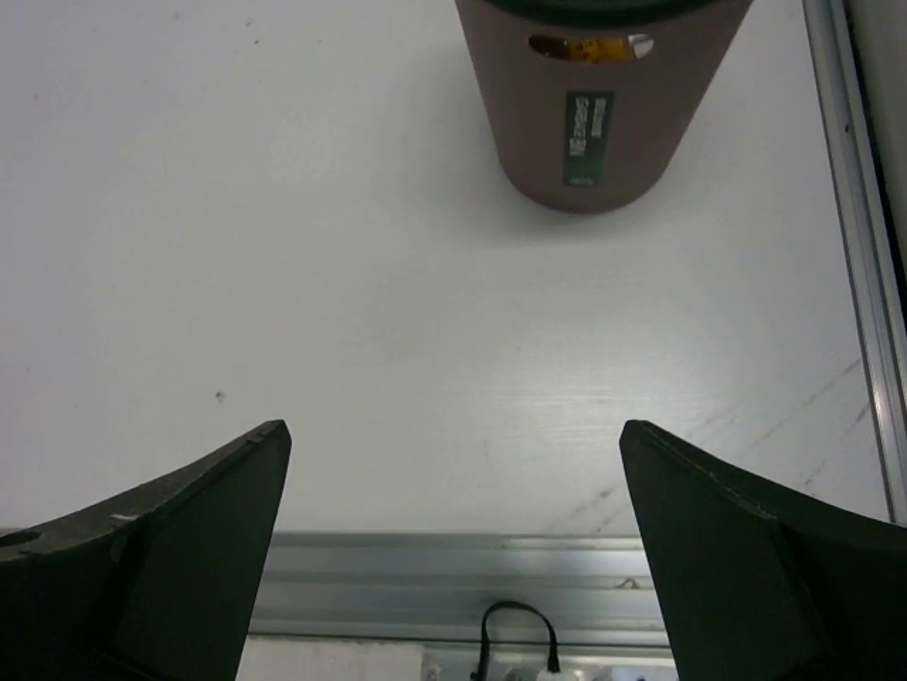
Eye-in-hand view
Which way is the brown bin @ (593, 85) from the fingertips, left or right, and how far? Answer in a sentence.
The sideways correction needed to align the end effector with the brown bin @ (593, 85) is 77 mm right.
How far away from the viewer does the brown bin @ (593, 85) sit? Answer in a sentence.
The range from the camera to the brown bin @ (593, 85) is 304 mm.
